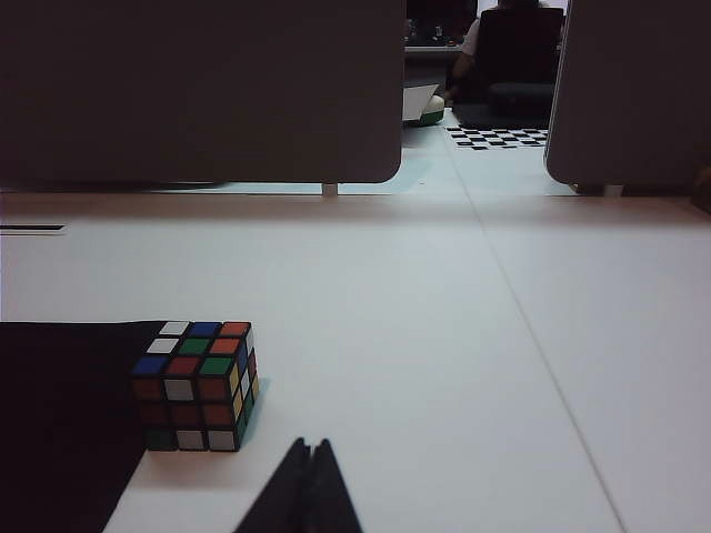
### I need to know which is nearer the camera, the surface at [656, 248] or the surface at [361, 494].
the surface at [361, 494]

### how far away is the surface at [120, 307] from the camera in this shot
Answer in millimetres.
461 mm

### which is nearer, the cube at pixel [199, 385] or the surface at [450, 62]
the cube at pixel [199, 385]

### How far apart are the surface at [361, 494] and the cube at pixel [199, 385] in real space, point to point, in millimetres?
109 mm

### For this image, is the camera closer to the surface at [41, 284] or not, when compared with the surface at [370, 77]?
yep

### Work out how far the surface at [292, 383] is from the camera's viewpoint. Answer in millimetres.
366 mm

